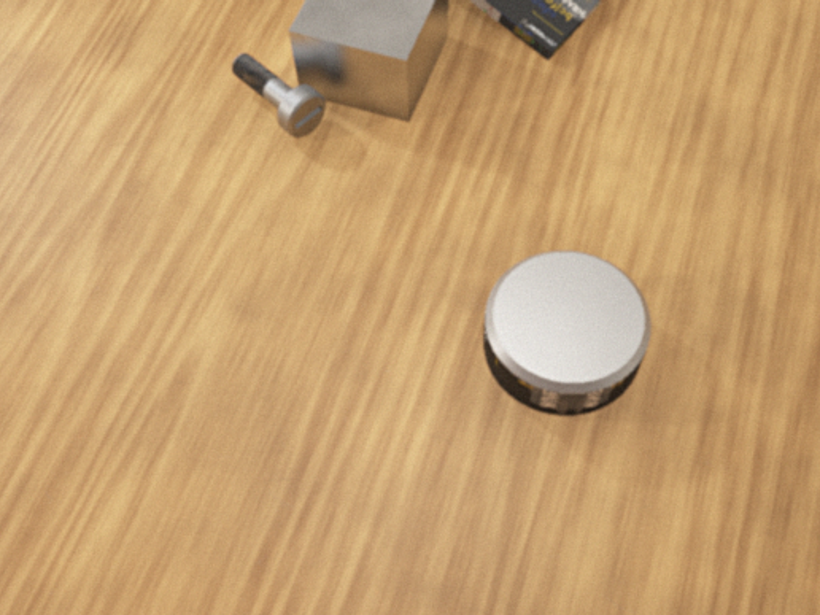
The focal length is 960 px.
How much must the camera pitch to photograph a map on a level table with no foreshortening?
approx. 31 deg
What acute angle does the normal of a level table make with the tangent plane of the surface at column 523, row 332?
approx. 90 deg
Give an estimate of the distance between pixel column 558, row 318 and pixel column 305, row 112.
approx. 21 centimetres
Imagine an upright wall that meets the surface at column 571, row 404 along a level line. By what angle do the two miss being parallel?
approx. 0 deg
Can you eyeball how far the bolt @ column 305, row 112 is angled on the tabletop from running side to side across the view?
approx. 45 deg
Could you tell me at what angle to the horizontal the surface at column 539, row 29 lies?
approx. 14 deg
